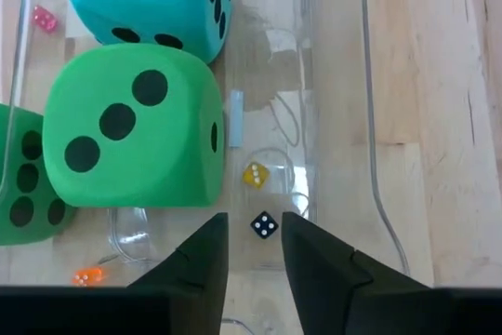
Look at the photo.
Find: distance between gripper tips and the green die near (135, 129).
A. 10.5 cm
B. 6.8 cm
B
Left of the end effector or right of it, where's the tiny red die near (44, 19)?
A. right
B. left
B
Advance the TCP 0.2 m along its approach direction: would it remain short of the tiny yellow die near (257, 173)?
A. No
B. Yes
A
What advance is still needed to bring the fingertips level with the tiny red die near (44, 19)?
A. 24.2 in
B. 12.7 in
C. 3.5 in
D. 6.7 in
D
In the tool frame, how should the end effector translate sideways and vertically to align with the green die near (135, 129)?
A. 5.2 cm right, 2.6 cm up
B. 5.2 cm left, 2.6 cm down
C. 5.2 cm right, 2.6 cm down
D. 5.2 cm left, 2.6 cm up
D
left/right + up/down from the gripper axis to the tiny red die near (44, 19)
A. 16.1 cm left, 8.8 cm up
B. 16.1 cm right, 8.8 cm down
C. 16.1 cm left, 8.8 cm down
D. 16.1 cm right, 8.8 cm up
A
